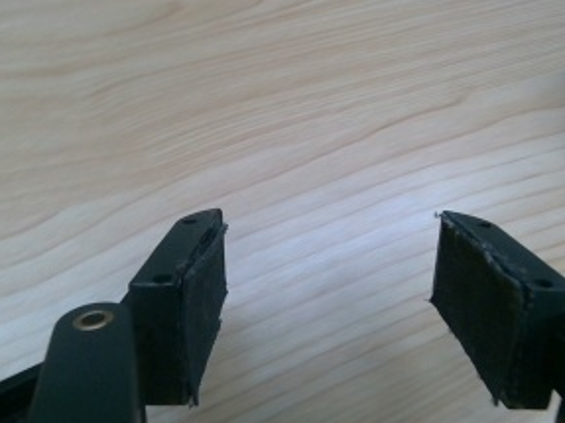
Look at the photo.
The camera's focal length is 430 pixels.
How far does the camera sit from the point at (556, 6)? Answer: 8.6 inches.
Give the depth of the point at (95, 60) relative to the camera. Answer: 6.7 inches.
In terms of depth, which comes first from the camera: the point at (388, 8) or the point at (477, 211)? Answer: The point at (477, 211).
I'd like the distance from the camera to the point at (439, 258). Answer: 3.8 inches.
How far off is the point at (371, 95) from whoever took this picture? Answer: 6.7 inches.
